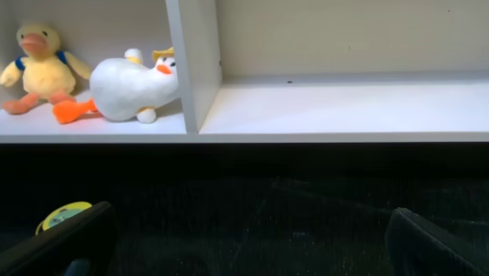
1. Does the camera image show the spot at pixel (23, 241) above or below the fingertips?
The spot at pixel (23, 241) appears below the fingertips in the camera image.
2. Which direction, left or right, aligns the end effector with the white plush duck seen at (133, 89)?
Should be left.
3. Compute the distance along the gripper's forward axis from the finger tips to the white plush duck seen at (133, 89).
I'd say 23.8 centimetres.
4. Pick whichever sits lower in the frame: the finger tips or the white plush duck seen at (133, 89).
In the frame, the finger tips appear lower than the white plush duck seen at (133, 89).
